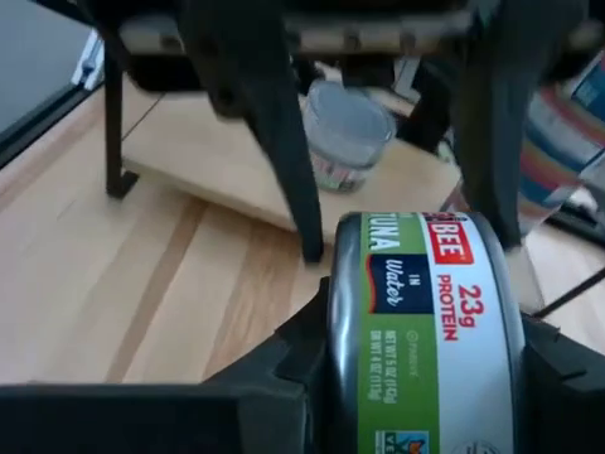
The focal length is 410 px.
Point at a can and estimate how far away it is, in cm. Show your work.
Location: (425, 320)
Edges: (329, 332), (522, 334)
Span in the image = √((522 − 329)² + (334 − 332)²) = 193 px
Real span ≈ 3.4 cm
Depth = focal length × real span / span in the image = 410 × 3.4 / 193 = 7.2 cm
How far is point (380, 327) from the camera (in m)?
0.07
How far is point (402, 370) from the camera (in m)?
0.07
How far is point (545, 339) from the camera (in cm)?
7.2
